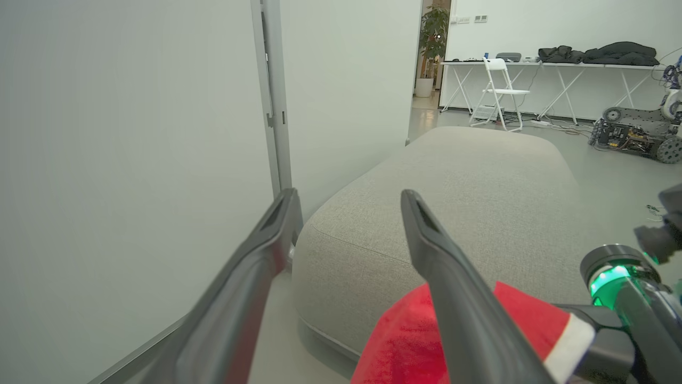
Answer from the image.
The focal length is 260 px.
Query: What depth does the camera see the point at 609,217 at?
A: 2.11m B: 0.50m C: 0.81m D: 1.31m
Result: D
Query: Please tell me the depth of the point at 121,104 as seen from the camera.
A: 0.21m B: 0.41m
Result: B
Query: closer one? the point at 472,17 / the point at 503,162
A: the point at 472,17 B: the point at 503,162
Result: B
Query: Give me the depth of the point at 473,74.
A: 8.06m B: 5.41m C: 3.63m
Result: C
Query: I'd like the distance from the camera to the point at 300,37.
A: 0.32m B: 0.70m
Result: B
